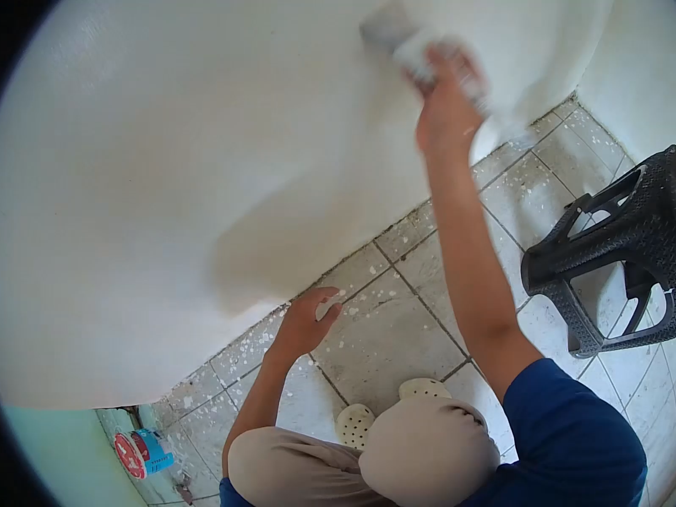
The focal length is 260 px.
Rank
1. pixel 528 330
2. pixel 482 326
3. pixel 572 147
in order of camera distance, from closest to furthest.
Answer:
pixel 482 326
pixel 528 330
pixel 572 147

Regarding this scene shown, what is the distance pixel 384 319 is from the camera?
60.6 cm

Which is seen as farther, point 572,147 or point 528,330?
point 572,147

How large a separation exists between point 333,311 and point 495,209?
529 mm

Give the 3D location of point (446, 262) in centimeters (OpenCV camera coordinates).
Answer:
(11.7, 1.0, 26.5)

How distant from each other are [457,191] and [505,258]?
0.484m

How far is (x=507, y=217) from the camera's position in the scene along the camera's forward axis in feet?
1.972

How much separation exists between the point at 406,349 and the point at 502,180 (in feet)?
1.809

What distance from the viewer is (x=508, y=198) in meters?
0.616

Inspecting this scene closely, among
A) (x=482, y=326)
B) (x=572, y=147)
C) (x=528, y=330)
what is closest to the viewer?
(x=482, y=326)

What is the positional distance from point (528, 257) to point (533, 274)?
62mm

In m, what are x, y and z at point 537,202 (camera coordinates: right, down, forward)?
(0.581, -0.153, 0.585)

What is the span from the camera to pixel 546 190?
1.920 ft

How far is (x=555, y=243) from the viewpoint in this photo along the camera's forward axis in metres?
0.431

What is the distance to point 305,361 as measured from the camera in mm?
618

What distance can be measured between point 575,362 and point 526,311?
240 millimetres

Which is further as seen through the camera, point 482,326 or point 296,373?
point 296,373

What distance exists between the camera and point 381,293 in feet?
2.057

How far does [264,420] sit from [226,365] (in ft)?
1.327

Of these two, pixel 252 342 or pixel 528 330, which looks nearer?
pixel 528 330

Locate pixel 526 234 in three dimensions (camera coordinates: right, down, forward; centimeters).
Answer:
(51.3, -5.2, 57.4)

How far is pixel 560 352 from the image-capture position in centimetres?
45.3

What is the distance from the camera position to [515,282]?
55.2cm
